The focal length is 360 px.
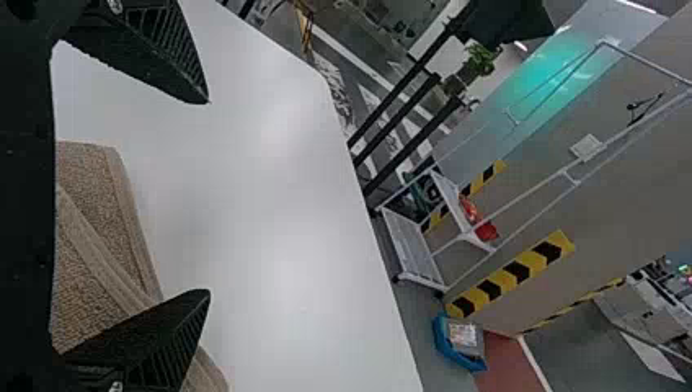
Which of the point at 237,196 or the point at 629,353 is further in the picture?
the point at 629,353

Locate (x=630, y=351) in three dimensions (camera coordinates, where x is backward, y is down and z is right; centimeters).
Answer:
(-468.9, 210.2, 373.0)

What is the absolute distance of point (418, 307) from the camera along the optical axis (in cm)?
199.2

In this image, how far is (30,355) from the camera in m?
0.10

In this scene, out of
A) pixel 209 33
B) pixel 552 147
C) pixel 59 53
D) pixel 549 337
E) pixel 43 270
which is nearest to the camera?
pixel 43 270

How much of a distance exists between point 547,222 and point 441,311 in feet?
2.59

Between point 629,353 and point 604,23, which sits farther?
point 629,353

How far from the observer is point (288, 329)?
285mm

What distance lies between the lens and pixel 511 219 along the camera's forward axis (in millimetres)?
2061

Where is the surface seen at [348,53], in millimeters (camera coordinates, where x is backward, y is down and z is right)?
(-5217, -2086, -42)

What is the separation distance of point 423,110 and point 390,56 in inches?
75.97

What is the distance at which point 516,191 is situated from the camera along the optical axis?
213.1cm

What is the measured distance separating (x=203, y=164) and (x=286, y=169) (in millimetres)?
117

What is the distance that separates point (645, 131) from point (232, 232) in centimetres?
197.1

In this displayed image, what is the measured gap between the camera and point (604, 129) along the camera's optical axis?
1861mm

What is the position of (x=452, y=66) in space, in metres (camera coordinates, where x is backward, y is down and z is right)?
(-7.290, -2.649, 2.096)

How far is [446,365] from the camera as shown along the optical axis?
5.891ft

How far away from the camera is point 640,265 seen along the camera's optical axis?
2130mm

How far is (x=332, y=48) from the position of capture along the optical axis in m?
4.79

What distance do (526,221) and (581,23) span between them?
138.3cm

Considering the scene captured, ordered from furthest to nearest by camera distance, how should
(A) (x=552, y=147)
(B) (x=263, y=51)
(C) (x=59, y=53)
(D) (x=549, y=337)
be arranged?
(D) (x=549, y=337), (A) (x=552, y=147), (B) (x=263, y=51), (C) (x=59, y=53)

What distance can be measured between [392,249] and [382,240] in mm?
80

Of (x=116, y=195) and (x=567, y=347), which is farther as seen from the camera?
(x=567, y=347)
